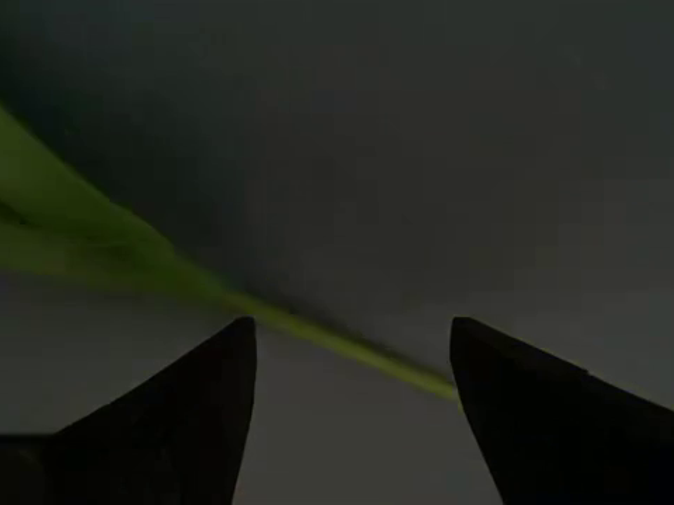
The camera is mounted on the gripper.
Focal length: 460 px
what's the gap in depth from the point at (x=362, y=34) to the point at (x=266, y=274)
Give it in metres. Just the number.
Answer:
0.032
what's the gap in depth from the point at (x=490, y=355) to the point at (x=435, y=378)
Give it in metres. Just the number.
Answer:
0.065
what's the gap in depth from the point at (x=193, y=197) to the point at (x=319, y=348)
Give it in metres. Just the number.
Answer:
0.037
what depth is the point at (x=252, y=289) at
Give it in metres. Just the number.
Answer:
0.113
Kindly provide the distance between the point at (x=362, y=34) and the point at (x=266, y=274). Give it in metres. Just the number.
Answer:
0.058
